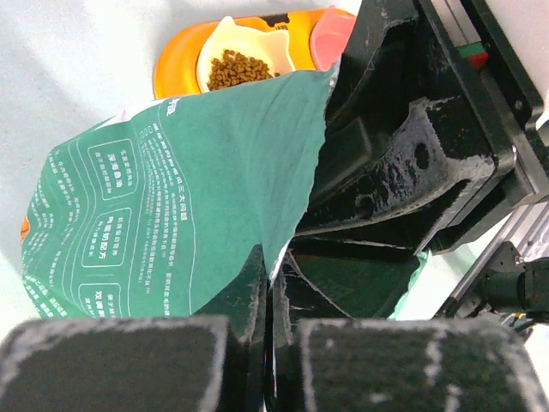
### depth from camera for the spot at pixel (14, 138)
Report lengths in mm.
387 millimetres

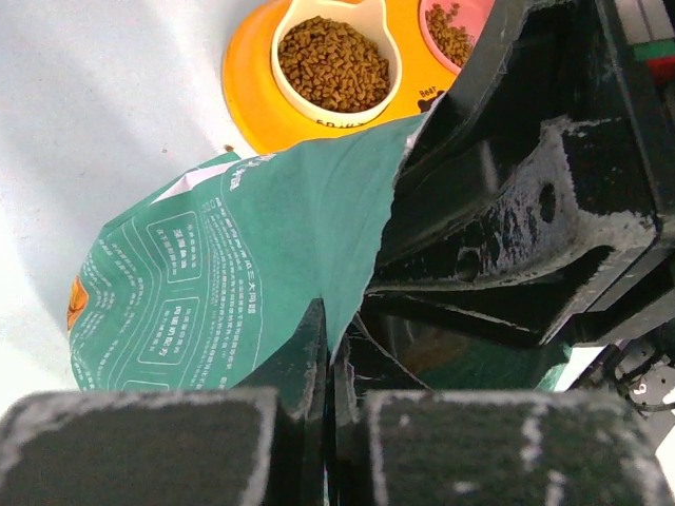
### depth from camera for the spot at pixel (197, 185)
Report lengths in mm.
194 millimetres

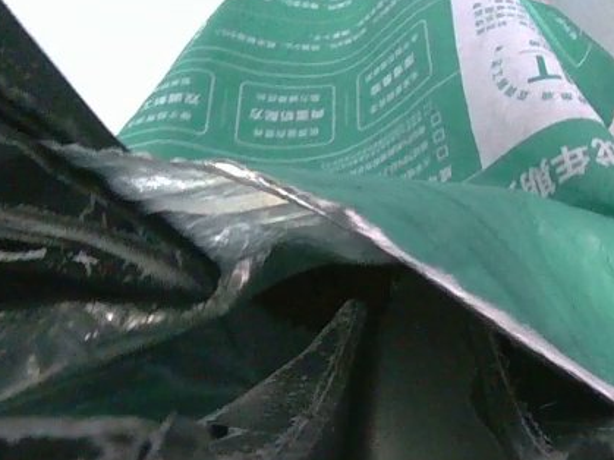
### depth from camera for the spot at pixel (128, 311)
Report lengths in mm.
131 millimetres

